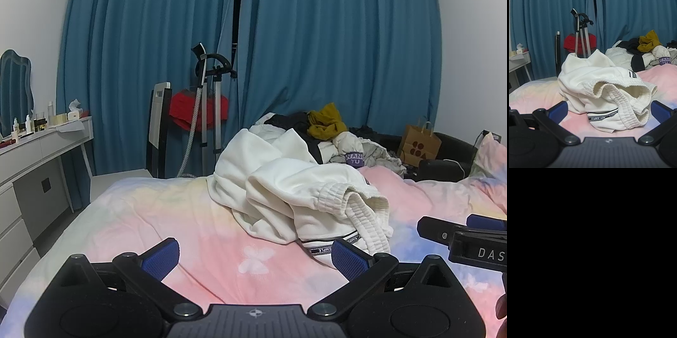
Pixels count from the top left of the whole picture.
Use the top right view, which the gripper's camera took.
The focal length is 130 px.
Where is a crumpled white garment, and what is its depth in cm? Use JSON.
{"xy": [605, 91], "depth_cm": 38.3}
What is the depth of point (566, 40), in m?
1.511
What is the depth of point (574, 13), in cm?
130.7
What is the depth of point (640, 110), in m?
0.341
